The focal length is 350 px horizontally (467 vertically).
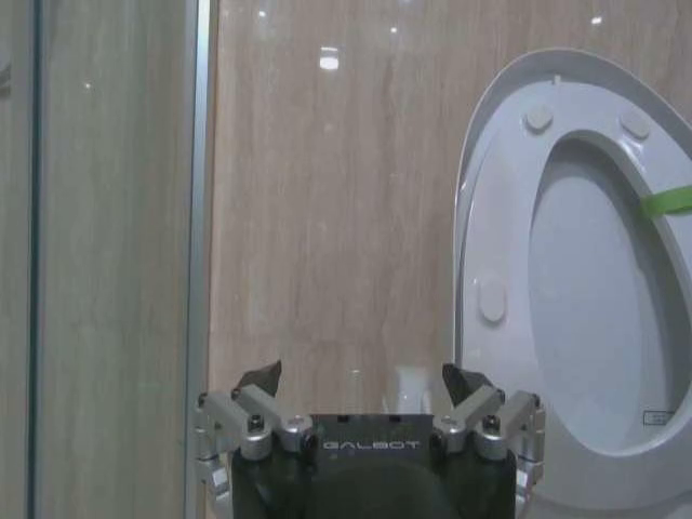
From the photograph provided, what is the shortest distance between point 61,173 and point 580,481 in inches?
35.58

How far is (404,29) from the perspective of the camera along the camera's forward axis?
2.377 feet

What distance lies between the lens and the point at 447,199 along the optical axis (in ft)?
2.42

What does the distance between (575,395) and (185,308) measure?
0.64 m

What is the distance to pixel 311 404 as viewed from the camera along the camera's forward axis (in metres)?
0.70

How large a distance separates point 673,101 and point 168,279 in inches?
42.64

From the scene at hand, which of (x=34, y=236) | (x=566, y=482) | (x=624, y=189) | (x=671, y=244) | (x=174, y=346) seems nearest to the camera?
(x=34, y=236)

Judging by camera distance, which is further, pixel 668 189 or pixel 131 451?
pixel 131 451

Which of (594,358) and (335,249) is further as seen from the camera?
(335,249)

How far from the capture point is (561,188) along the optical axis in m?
0.49

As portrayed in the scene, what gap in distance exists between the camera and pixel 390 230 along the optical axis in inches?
28.58

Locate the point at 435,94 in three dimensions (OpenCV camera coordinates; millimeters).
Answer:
(179, -266, 731)

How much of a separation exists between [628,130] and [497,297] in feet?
0.90

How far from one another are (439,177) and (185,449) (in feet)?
2.12

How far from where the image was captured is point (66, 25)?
67.1cm

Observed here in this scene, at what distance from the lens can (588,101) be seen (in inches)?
19.11

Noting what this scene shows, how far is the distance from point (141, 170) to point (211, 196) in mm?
132

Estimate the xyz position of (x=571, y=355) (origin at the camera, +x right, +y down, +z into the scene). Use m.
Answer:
(0.294, 0.090, 0.462)

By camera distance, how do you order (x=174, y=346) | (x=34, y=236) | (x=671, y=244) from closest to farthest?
(x=34, y=236) → (x=671, y=244) → (x=174, y=346)

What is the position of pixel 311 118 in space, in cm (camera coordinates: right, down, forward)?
(-7.7, -22.3, 71.5)

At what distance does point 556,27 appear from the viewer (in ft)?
2.44

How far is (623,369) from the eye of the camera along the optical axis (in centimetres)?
46.3

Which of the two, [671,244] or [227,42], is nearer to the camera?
[671,244]
